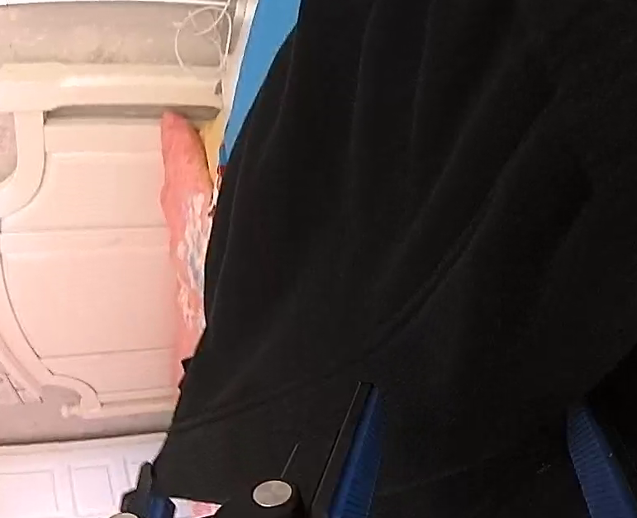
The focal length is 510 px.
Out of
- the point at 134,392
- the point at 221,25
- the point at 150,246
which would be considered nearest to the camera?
the point at 221,25

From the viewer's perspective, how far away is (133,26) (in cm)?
88.2

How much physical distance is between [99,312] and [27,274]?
289mm

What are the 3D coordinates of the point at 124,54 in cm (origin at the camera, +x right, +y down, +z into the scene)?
(-41.7, -40.2, 92.5)

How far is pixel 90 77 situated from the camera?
88.2 centimetres

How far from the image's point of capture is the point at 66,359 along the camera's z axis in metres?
1.643

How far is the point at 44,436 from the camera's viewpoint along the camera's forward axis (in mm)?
2142

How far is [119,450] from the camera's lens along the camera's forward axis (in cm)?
231.4

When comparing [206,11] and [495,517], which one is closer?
[495,517]

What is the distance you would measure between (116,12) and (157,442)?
2113mm

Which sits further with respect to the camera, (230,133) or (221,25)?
(221,25)

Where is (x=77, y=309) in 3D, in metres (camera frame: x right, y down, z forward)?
(-0.758, 0.143, 1.443)

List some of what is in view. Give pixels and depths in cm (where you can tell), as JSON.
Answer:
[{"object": "white headboard", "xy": [68, 220], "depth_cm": 116.4}, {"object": "pink pillow", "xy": [187, 187], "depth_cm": 91.0}, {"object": "pants", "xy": [580, 122]}]

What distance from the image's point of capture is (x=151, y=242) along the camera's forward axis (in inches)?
51.33

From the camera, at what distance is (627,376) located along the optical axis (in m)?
0.101

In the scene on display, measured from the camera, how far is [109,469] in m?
2.240

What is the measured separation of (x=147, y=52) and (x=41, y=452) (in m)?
2.107

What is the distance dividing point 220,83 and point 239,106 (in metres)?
0.456
